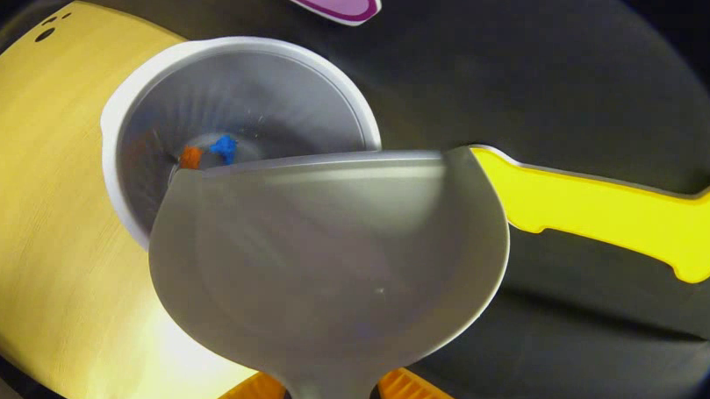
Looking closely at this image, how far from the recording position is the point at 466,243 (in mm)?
166

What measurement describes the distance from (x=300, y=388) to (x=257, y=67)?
0.932ft

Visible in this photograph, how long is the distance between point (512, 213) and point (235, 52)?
33.9 centimetres

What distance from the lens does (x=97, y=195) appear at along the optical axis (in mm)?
291

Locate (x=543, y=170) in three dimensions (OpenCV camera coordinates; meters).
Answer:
(0.160, -0.034, 0.199)

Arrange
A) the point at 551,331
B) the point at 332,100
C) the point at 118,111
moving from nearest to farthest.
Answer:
the point at 118,111 < the point at 332,100 < the point at 551,331

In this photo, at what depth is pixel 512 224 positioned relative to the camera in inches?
12.36

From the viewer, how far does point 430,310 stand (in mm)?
147

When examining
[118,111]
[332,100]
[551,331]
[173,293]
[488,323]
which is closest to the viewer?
[173,293]

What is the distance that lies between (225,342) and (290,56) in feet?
0.876

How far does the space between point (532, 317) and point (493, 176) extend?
0.399 metres

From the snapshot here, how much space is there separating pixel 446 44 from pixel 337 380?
8.88 inches

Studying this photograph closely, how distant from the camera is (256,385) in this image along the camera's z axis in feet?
0.299

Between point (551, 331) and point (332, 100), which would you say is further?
point (551, 331)

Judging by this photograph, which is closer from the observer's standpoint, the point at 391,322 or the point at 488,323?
the point at 391,322

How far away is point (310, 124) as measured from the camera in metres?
0.287

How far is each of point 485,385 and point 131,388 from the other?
2.395 feet

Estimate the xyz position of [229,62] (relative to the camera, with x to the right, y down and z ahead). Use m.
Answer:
(-0.109, -0.149, 0.213)

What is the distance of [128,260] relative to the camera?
0.310 metres

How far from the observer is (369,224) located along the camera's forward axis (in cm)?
18.1

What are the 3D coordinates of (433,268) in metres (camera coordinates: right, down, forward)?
(0.050, 0.048, 0.166)

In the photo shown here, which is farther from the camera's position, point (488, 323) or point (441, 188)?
point (488, 323)

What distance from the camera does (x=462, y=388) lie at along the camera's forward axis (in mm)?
483
